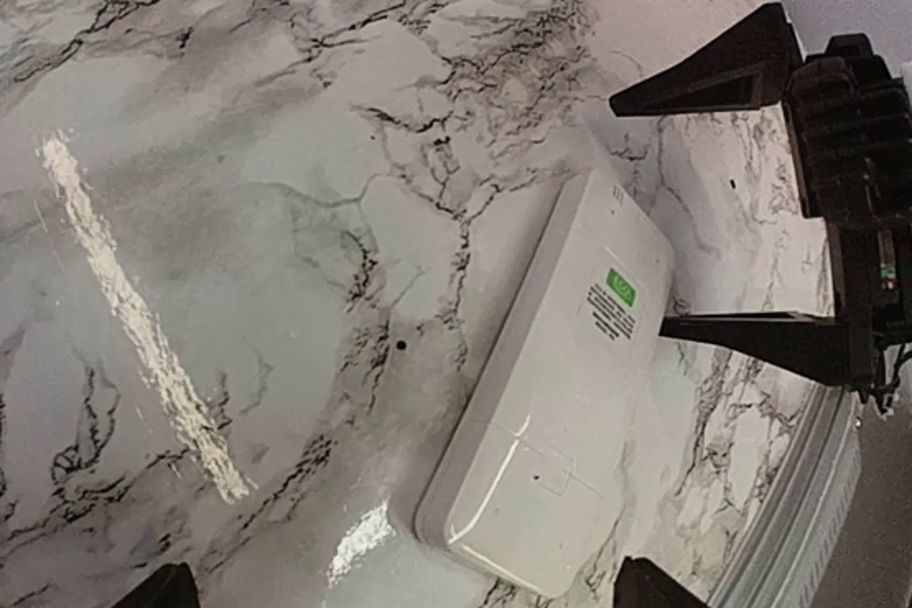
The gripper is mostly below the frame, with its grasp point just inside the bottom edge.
Query: Relative to my fingertips, how far to the side is the white remote control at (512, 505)? Roughly is fine. Don't use digits.
Result: right by three centimetres
Query: How far should the end effector advance along its axis to be level with the white remote control? Roughly is fine. Don't use digits.
Result: five centimetres
